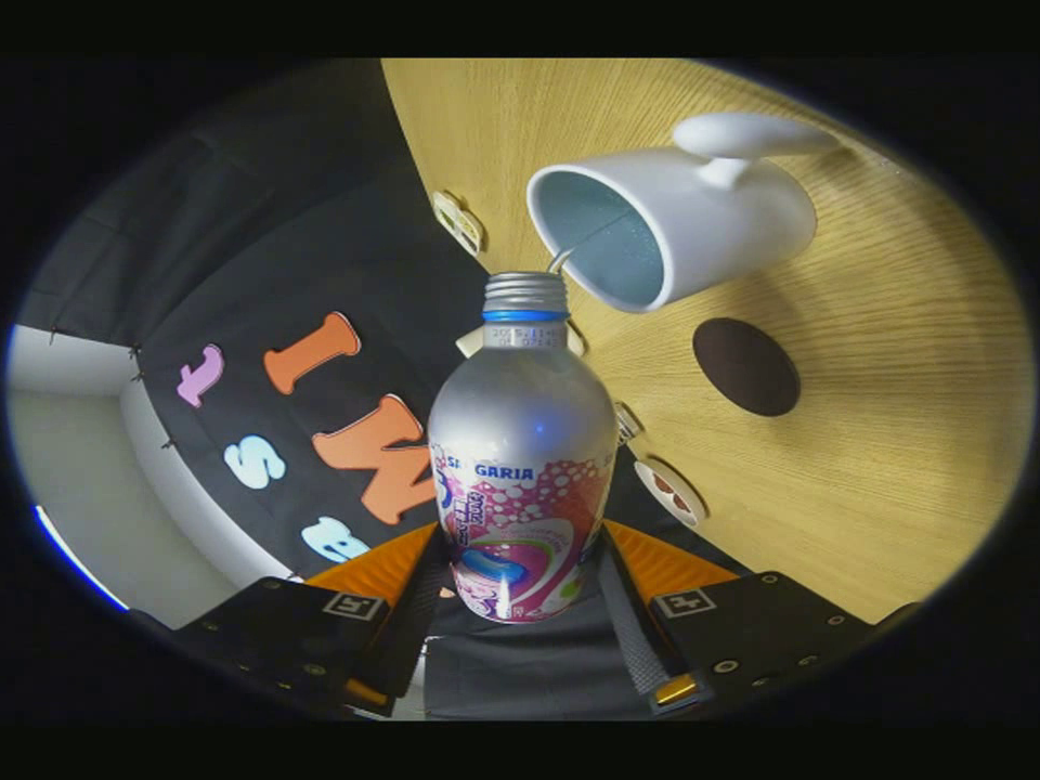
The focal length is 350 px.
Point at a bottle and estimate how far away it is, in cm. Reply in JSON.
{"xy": [522, 476], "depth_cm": 9.4}
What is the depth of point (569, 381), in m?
0.099
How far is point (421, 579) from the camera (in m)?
0.099
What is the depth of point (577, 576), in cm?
12.1
